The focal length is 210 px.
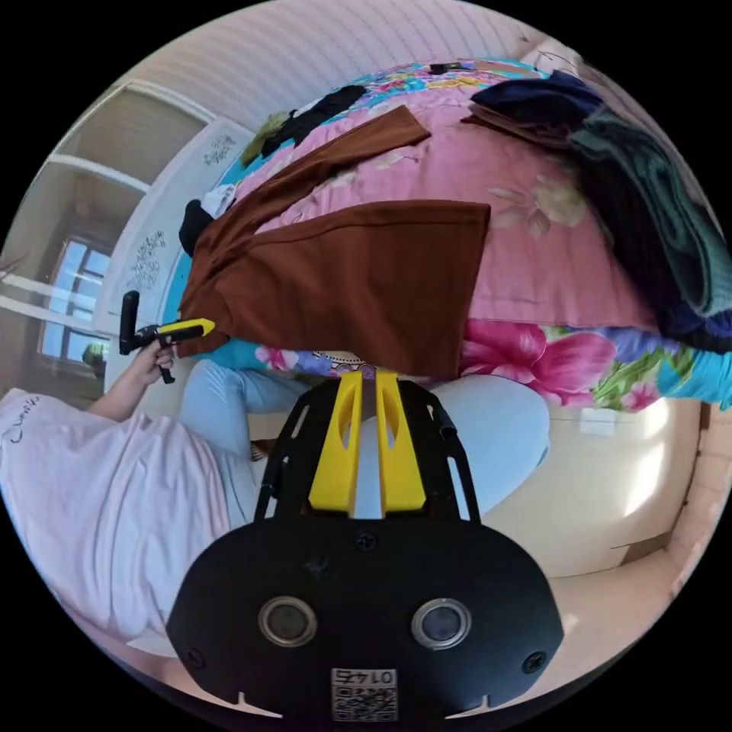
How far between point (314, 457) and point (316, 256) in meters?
0.267

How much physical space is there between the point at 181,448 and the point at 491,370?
364 mm

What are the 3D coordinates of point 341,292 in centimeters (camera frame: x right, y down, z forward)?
(-3.1, -9.3, 23.6)

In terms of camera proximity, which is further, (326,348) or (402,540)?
(326,348)

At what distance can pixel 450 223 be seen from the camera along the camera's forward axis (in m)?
0.172

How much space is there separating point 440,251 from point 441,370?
11.6cm

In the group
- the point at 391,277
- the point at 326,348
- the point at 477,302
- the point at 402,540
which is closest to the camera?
the point at 402,540

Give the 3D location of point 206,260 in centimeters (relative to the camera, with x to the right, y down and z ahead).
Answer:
(-49.5, -34.4, 48.8)

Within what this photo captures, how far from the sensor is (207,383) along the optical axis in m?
0.408

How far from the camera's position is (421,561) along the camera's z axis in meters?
0.039

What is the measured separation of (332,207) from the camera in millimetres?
269

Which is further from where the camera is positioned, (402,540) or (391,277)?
(391,277)

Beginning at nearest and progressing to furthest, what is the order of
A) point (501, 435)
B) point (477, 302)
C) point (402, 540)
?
1. point (402, 540)
2. point (501, 435)
3. point (477, 302)

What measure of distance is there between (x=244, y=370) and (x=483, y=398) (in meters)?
0.538

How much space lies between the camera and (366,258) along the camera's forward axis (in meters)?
0.220

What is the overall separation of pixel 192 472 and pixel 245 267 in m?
0.366

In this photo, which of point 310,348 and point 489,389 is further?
point 310,348

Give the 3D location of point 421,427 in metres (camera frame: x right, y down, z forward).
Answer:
(0.021, 0.022, 0.083)

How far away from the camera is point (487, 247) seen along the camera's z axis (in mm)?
160

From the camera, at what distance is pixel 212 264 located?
40.4cm

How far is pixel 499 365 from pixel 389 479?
0.154 m

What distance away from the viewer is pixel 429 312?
194 mm

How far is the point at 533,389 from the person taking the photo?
153mm
